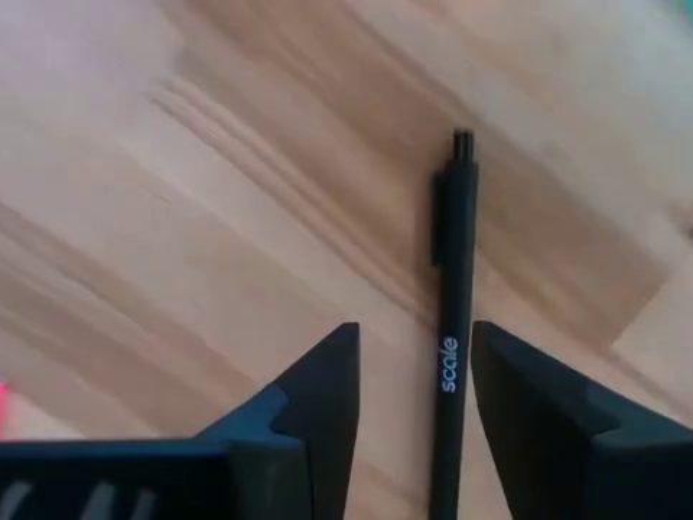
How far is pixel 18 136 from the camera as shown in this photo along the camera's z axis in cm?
14.8

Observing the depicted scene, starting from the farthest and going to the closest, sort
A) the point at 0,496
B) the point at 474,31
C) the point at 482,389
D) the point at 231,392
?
the point at 231,392, the point at 474,31, the point at 482,389, the point at 0,496

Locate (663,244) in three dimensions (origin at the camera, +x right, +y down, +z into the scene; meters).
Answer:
(0.107, -0.005, 0.150)

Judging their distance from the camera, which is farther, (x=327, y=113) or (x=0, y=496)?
(x=327, y=113)

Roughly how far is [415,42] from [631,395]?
141mm

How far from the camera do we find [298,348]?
0.518ft

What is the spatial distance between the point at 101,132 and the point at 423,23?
104 millimetres

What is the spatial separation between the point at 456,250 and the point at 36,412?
150mm

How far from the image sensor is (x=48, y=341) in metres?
0.16

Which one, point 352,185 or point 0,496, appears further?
point 352,185

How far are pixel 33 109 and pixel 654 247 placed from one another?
0.20m

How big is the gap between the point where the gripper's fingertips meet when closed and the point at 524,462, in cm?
3.8

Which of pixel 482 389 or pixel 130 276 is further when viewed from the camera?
pixel 130 276

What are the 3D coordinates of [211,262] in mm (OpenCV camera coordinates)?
(-43, 1, 153)

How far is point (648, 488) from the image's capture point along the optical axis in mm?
46

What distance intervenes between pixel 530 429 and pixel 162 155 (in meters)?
0.13

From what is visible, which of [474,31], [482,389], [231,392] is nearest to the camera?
[482,389]

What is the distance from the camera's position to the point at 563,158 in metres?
0.15

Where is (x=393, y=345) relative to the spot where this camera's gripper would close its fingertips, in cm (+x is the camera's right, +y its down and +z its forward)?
(-0.2, 1.0, 4.9)

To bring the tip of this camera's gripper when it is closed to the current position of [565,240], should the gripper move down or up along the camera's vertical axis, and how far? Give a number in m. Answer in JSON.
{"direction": "up", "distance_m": 0.025}

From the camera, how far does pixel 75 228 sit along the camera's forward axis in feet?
0.50

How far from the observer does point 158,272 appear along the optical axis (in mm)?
154

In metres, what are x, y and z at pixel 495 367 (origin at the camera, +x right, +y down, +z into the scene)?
(0.028, 0.020, 0.087)

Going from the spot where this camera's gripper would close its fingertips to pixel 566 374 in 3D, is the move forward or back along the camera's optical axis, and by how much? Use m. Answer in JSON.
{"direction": "back", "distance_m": 0.032}

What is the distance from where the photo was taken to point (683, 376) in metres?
0.16

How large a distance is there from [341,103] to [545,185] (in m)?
0.07

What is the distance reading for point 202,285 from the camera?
0.507 feet
